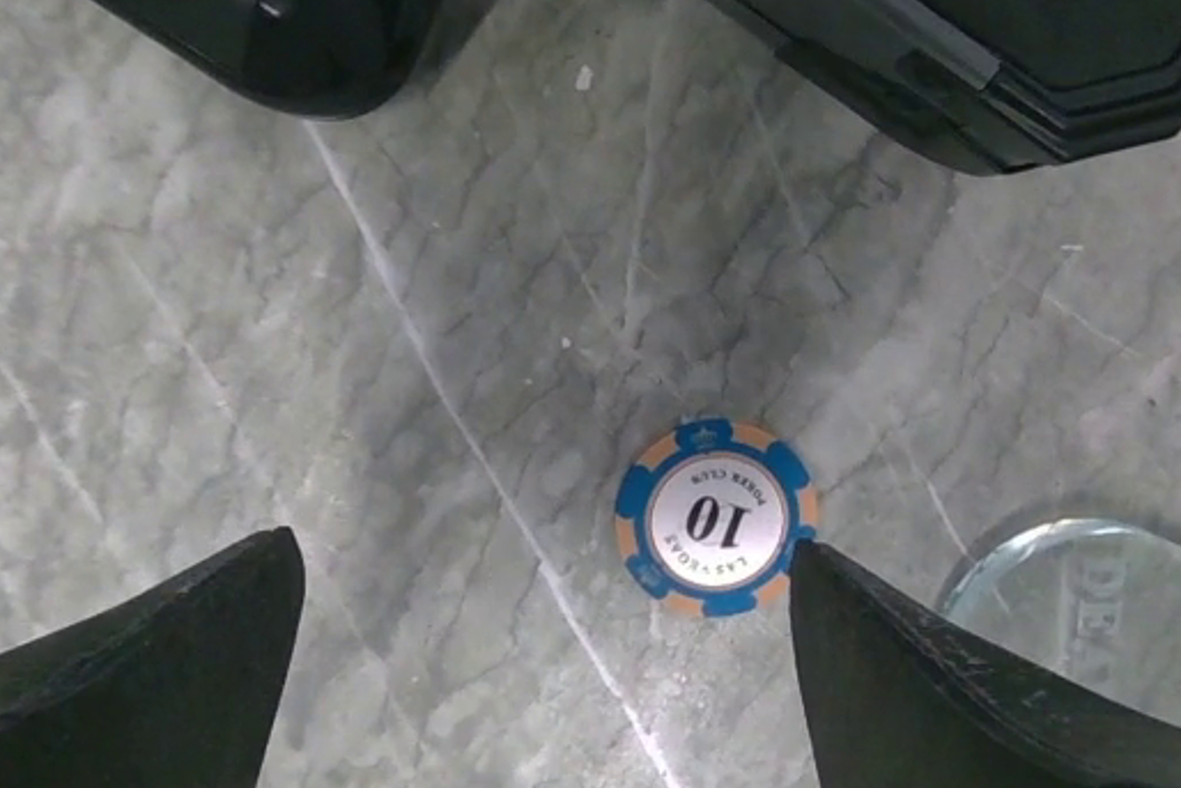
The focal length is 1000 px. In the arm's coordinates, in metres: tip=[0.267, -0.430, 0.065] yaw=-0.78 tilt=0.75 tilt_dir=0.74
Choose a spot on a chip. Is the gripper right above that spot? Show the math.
Chip: at (715, 495)
Going straight down, the gripper lands at: (540, 500)
Error right in the image ≈ 0.035 m
Error up in the image ≈ 0.002 m
Image right, in the arm's axes = (cos(yaw), sin(yaw)) = (cos(-0.78), sin(-0.78)) = (0.711, -0.703)
Image up, in the arm's axes = (-sin(yaw), cos(yaw)) = (0.703, 0.711)
Move = error right × image right + error up × image up = 0.035 × (0.711, -0.703) + 0.002 × (0.703, 0.711) = (0.026, -0.023) m
Target = tip + move = (0.267, -0.430) + (0.026, -0.023) = (0.293, -0.453) m
Distance to move = √(0.026² + (-0.023)²) = 0.035 m
Lined up (within 0.02 m)? 0.035 ≥ 0.02, so no
